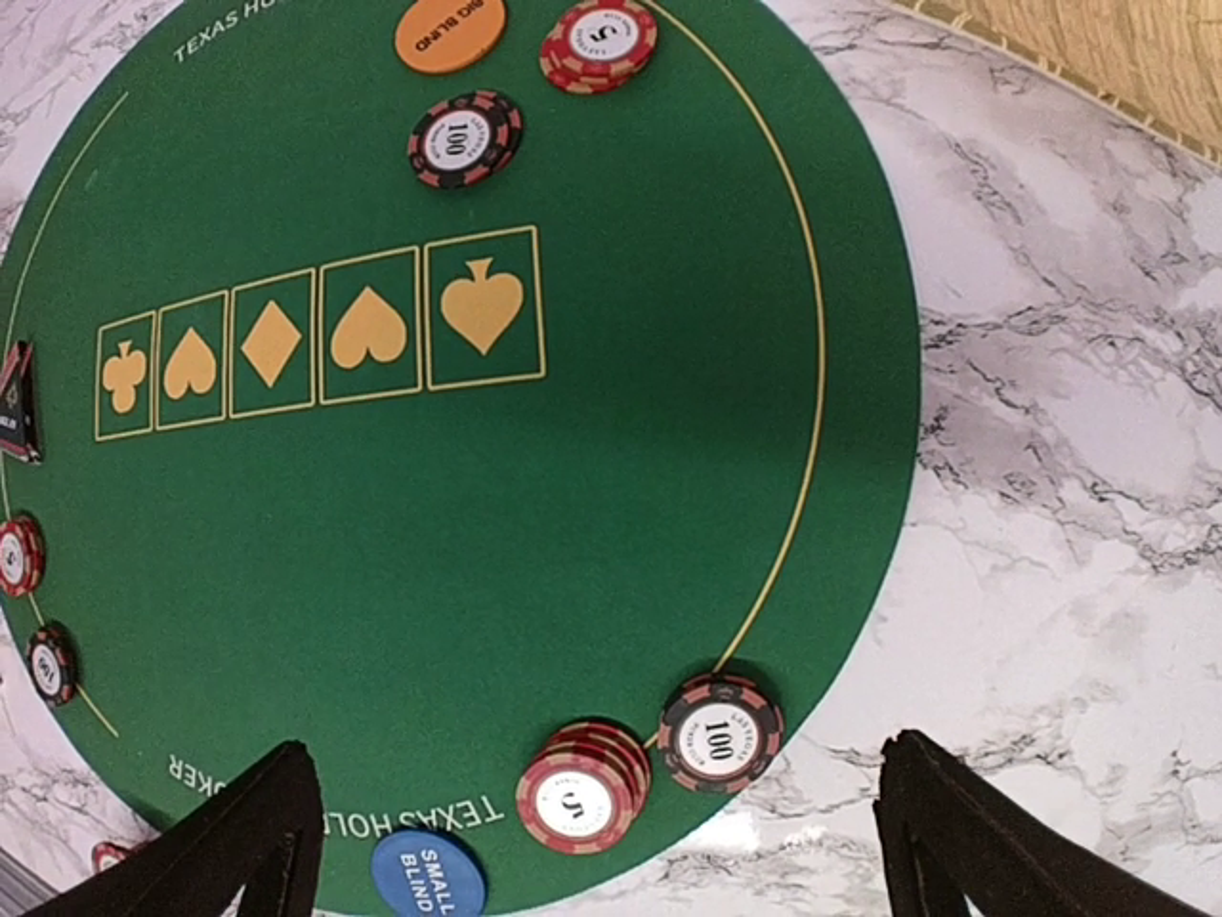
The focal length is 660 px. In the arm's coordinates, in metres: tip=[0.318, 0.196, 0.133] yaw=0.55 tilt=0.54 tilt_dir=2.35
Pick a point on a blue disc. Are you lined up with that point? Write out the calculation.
Blue disc: pixel (430, 877)
Where the gripper would land: (648, 636)
Error right in the picture ≈ -0.083 m
Error up in the picture ≈ -0.103 m
Picture right, in the arm's axes = (cos(yaw), sin(yaw)) = (cos(0.55), sin(0.55)) = (0.853, 0.523)
Picture up, in the arm's axes = (-sin(yaw), cos(yaw)) = (-0.523, 0.853)
Move = error right × picture right + error up × picture up = -0.083 × (0.853, 0.523) + (-0.103) × (-0.523, 0.853) = (-0.017, -0.131) m
Goal = tip + move = (0.318, 0.196) + (-0.017, -0.131) = (0.301, 0.065) m
Length of the move = √((-0.017)² + (-0.131)²) = 0.132 m
Lined up (within 0.02 m)? 0.132 ≥ 0.02, so no
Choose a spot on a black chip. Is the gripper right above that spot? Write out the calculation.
Black chip: pixel (720, 734)
Where the gripper would land: (648, 636)
Error right in the picture ≈ 0.024 m
Error up in the picture ≈ -0.032 m
Picture right, in the arm's axes = (cos(yaw), sin(yaw)) = (cos(0.55), sin(0.55)) = (0.853, 0.523)
Picture up, in the arm's axes = (-sin(yaw), cos(yaw)) = (-0.523, 0.853)
Move = error right × picture right + error up × picture up = 0.024 × (0.853, 0.523) + (-0.032) × (-0.523, 0.853) = (0.037, -0.015) m
Goal = tip + move = (0.318, 0.196) + (0.037, -0.015) = (0.355, 0.181) m
Length of the move = √(0.037² + (-0.015)²) = 0.040 m
Lined up (within 0.02 m)? 0.040 ≥ 0.02, so no
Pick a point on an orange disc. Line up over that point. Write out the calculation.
Orange disc: pixel (453, 29)
Where the gripper would land: (648, 636)
Error right in the picture ≈ -0.074 m
Error up in the picture ≈ 0.240 m
Picture right, in the arm's axes = (cos(yaw), sin(yaw)) = (cos(0.55), sin(0.55)) = (0.853, 0.523)
Picture up, in the arm's axes = (-sin(yaw), cos(yaw)) = (-0.523, 0.853)
Move = error right × picture right + error up × picture up = -0.074 × (0.853, 0.523) + 0.240 × (-0.523, 0.853) = (-0.189, 0.166) m
Goal = tip + move = (0.318, 0.196) + (-0.189, 0.166) = (0.129, 0.362) m
Length of the move = √((-0.189)² + 0.166²) = 0.252 m
Lined up before moving (within 0.02 m)? 0.252 ≥ 0.02, so no
